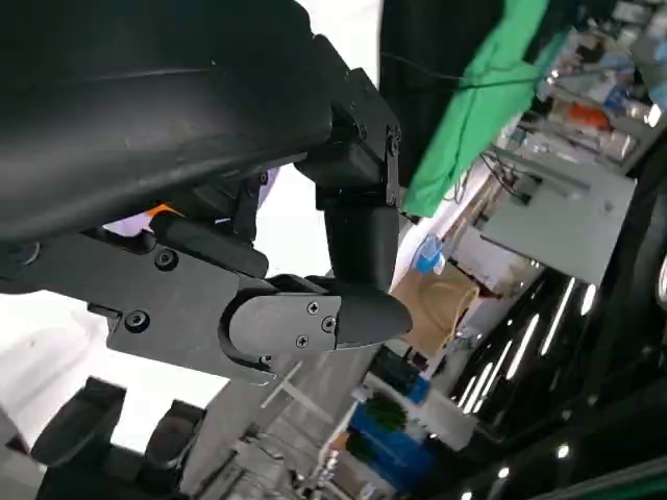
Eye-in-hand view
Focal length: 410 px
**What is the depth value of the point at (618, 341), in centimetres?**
Roughly 407.2 centimetres.

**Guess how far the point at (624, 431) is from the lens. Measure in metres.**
3.338 metres.

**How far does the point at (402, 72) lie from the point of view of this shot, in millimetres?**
760 millimetres from the camera.

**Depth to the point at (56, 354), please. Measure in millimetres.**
Around 344 millimetres.

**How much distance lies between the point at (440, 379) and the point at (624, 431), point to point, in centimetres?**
I'd say 319.5 centimetres.

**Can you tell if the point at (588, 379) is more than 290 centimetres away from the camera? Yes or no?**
yes

